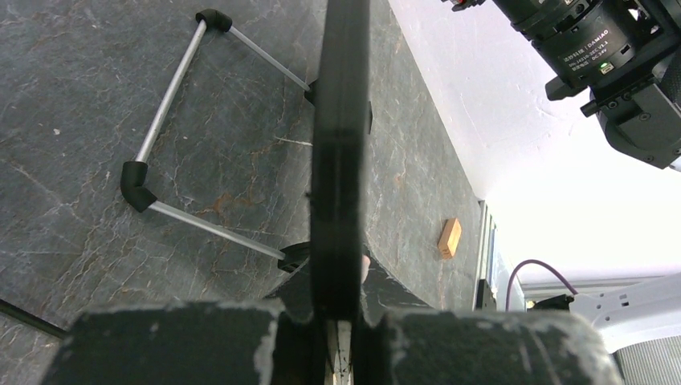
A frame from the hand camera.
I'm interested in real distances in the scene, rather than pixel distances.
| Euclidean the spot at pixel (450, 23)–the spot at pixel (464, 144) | 22.4 cm. |
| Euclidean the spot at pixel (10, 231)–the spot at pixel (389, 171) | 33.9 cm. |
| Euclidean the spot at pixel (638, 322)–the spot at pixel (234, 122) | 48.9 cm. |
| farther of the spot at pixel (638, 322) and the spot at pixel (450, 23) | The spot at pixel (450, 23). |
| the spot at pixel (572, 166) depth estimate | 64.0 cm. |
